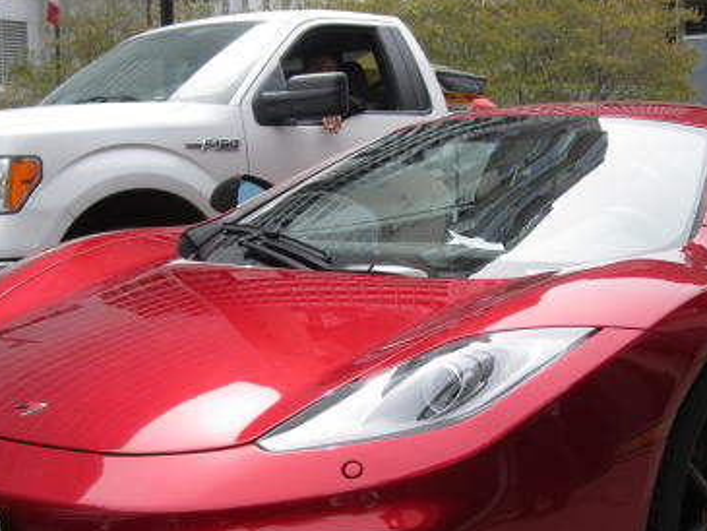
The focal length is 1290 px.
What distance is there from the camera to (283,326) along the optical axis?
2737 millimetres

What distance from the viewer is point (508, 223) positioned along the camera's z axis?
3230 millimetres

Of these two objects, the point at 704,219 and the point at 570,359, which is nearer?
the point at 570,359

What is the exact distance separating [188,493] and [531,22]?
26275 millimetres

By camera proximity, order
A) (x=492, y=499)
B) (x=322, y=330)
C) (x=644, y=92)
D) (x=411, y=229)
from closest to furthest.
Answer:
(x=492, y=499), (x=322, y=330), (x=411, y=229), (x=644, y=92)

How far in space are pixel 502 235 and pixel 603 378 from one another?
0.85 metres

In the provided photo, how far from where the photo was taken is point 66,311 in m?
3.10

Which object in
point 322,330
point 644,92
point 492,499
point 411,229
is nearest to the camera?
point 492,499

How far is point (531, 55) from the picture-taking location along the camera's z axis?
2807 cm

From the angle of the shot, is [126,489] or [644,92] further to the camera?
[644,92]

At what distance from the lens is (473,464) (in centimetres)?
221

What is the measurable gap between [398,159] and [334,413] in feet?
5.29

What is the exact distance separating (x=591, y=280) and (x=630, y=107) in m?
1.21

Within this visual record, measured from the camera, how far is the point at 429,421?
7.53 ft

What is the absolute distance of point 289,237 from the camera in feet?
11.4

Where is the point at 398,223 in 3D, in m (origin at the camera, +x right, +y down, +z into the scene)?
(0.12, -0.11, 3.44)

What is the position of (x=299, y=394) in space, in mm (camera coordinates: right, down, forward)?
(-101, 242, 2423)

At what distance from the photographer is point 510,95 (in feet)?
92.1

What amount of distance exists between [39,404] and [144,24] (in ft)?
74.9

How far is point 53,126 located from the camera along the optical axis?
5665 millimetres

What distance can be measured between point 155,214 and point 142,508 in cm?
397

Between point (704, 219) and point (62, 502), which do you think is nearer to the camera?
point (62, 502)

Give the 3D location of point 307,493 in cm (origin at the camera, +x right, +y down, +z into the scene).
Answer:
(-8, 39, 219)
